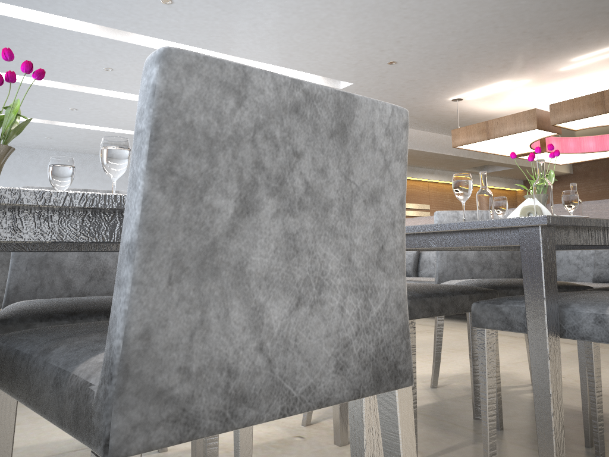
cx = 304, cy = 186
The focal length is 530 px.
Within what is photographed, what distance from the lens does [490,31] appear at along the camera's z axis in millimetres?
4585

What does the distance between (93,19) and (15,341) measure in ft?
13.5

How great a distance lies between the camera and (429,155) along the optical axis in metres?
8.44

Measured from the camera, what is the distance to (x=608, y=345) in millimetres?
3262

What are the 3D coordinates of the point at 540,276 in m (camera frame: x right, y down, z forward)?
(0.48, 0.18, 1.06)

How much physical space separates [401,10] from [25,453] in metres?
3.78

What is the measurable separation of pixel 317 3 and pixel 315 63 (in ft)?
4.14

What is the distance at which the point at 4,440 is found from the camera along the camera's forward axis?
0.77 meters

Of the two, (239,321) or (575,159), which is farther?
(575,159)

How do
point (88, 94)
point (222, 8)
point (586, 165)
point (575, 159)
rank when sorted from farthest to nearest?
point (586, 165)
point (575, 159)
point (88, 94)
point (222, 8)

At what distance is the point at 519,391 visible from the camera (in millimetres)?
2168

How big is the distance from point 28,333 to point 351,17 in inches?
156

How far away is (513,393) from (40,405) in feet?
6.63

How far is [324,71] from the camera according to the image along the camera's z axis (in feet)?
18.1

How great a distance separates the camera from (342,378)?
633 millimetres

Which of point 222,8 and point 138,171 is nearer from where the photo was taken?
point 138,171

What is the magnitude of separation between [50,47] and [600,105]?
5.21m

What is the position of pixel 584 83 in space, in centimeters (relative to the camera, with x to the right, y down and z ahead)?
(319, -118, 599)

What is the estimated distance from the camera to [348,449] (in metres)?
1.54

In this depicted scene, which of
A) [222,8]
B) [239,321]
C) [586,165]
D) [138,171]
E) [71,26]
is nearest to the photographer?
[138,171]

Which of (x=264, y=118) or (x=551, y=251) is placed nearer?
(x=264, y=118)

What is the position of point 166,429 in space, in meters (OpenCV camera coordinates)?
(-0.13, 0.23, 0.49)

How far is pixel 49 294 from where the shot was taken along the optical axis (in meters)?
1.40
